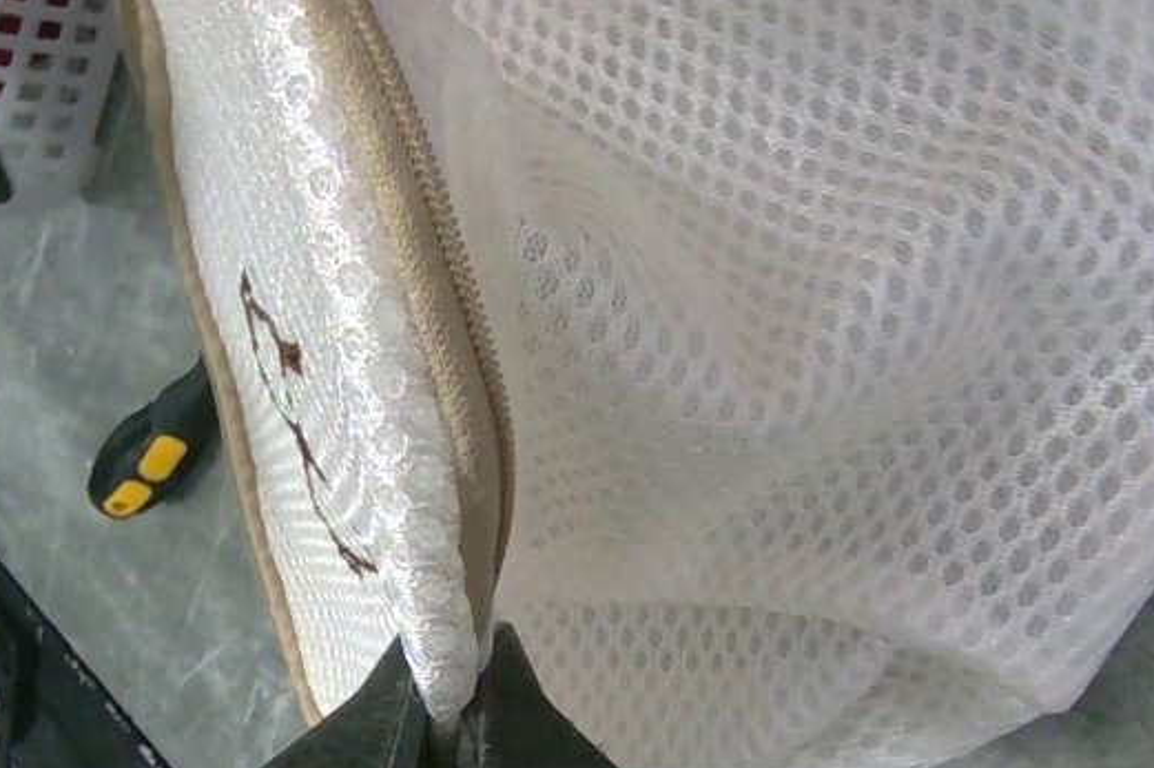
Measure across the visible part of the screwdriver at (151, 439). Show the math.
Real span ≈ 2.8 cm
Endpoints: (133, 414), (186, 485)
Span in pixels = √((186 - 133)² + (485 - 414)²) = 89 px
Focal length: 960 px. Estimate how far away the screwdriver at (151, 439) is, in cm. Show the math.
Depth = focal length · real span / span in pixels = 960 · 2.8 / 89 = 30.2 cm
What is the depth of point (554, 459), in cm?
14.9
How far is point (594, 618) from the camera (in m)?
0.162
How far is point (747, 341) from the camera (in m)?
0.148
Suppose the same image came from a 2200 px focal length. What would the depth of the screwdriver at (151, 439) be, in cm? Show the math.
Depth = focal length · real span / span in pixels = 2200 · 2.8 / 89 = 69.2 cm
